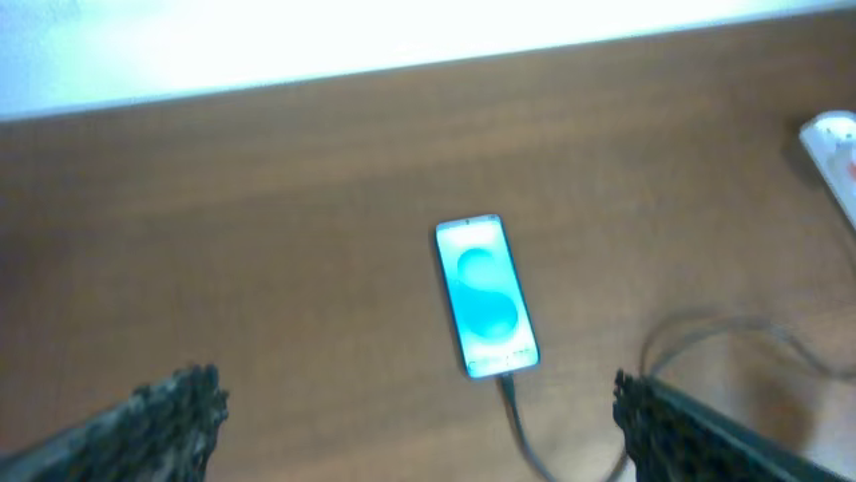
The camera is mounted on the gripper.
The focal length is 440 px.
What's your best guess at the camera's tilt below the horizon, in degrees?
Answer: 69
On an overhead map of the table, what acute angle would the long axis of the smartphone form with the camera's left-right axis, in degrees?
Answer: 78
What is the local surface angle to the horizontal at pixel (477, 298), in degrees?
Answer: 3
